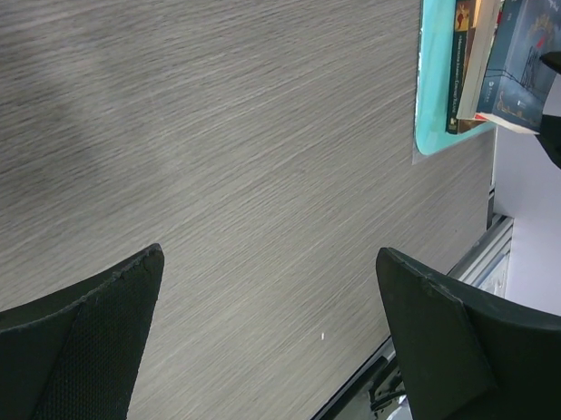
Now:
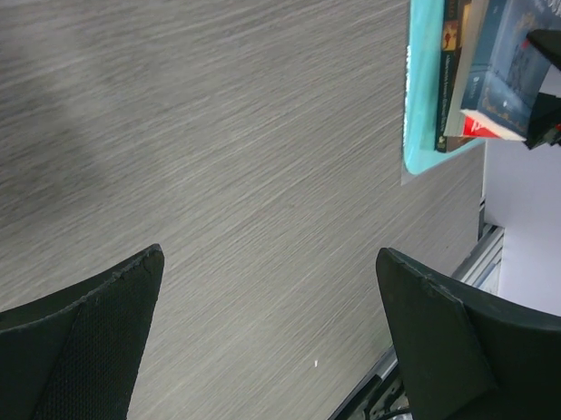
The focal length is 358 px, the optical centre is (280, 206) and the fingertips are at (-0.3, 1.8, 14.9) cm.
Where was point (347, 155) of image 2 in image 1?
[357, 125]
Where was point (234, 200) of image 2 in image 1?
[247, 159]
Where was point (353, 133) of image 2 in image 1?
[363, 104]
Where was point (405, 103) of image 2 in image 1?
[417, 81]
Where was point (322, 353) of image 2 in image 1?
[329, 326]
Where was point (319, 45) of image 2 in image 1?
[332, 11]
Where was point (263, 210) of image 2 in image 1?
[274, 172]
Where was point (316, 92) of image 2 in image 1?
[328, 59]
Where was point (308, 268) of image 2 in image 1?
[316, 236]
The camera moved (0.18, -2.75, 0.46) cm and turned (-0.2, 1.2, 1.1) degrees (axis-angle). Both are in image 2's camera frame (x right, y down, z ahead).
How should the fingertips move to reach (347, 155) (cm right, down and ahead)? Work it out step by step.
Same point in image 1: (357, 125)
Lens distortion: small
With the camera's turn undone = (357, 125) rotated by (0.2, -1.2, -1.1) degrees = (348, 123)
Shift in y = 123 − 155 = -32 px
Pixels from centre = 123 − 206 = -83 px
Depth = (focal length × move down − pixels from centre × move ahead) ÷ shift = (358 × (-2.75) − (-83) × 0.46) ÷ (-32) = (-984.5 − (-38.18)) ÷ (-32) = -946.32 ÷ (-32) = 29.6 cm
Right of the camera = (x − centre x) × depth ÷ focal length = (347 − 280) × 29.6 ÷ 358 = 5.5 cm
Down from the camera = (y − centre y) × depth ÷ focal length = (155 − 206) × 29.6 ÷ 358 = -4.2 cm
Offset = (right, down, depth) − fingertips = (5.5, -4.2, 29.6) − (-0.3, 1.8, 14.9) = (5.8, -6.0, 14.7) cm
Is that point where the fingertips would close? no
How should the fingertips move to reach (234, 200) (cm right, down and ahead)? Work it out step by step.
Same point in image 1: (247, 159)
Lens distortion: small
With the camera's turn undone = (247, 159) rotated by (0.2, -1.2, -1.1) degrees = (238, 158)
Shift in y = 158 − 200 = -42 px
Pixels from centre = 158 − 206 = -48 px
Depth = (focal length × move down − pixels from centre × move ahead) ÷ shift = (358 × (-2.75) − (-48) × 0.46) ÷ (-42) = (-984.5 − (-22.08)) ÷ (-42) = -962.42 ÷ (-42) = 22.9 cm
Right of the camera = (x − centre x) × depth ÷ focal length = (234 − 280) × 22.9 ÷ 358 = -2.9 cm
Down from the camera = (y − centre y) × depth ÷ focal length = (200 − 206) × 22.9 ÷ 358 = -0.4 cm
Offset = (right, down, depth) − fingertips = (-2.9, -0.4, 22.9) − (-0.3, 1.8, 14.9) = (-2.6, -2.2, 8.0) cm
Is that point where the fingertips would close? no
